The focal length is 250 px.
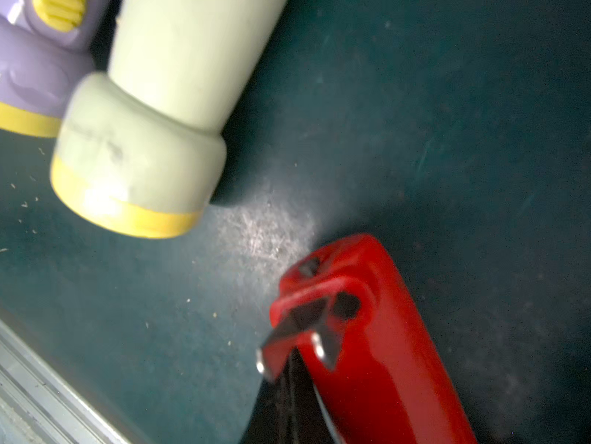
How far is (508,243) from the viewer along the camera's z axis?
8.1 centimetres

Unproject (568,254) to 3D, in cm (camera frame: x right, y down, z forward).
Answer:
(8.0, 0.9, 7.7)

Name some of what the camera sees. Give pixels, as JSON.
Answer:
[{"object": "red flashlight", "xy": [383, 346]}]

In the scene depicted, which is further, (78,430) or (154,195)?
(78,430)

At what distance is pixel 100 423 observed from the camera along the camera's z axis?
0.162m

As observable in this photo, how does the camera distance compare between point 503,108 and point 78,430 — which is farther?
point 78,430

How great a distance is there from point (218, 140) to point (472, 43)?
7.8 centimetres

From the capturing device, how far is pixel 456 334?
3.55 inches

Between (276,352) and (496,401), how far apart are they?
8.5 cm

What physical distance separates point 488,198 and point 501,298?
3.1 centimetres

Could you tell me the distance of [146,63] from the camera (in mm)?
59

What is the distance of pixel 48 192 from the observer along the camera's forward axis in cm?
13.6

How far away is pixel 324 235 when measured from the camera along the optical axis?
9.6 centimetres

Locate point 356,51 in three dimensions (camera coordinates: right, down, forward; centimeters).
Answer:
(2.0, -5.2, 8.1)

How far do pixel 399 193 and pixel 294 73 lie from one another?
5.3 centimetres

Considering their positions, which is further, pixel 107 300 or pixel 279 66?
pixel 107 300

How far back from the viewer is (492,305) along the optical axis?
0.280 ft

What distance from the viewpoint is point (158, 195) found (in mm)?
67
